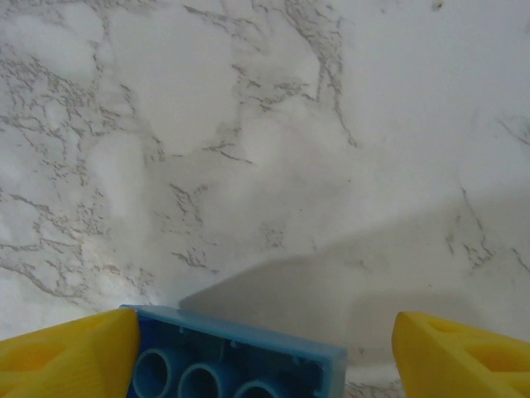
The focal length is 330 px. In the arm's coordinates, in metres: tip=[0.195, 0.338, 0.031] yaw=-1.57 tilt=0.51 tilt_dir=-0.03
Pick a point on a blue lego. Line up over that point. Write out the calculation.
Blue lego: pixel (194, 356)
Spot straight below the gripper: (266, 327)
Gap right in the image ~ -0.021 m
Gap up in the image ~ -0.008 m
Image right, in the arm's axes = (cos(yaw), sin(yaw)) = (cos(-1.57), sin(-1.57)) = (0.001, -1.000)
Image up, in the arm's axes = (-sin(yaw), cos(yaw)) = (1.000, 0.001)
Move = gap right * image right + gap up * image up = -0.021 * (0.001, -1.000) + (-0.008) * (1.000, 0.001) = (-0.008, 0.021) m
Goal = tip + move = (0.195, 0.338) + (-0.008, 0.021) = (0.187, 0.359) m
Distance to move = sqrt((-0.008)**2 + 0.021**2) = 0.022 m
Lined up already (within 0.02 m)? 0.022 >= 0.02, so no
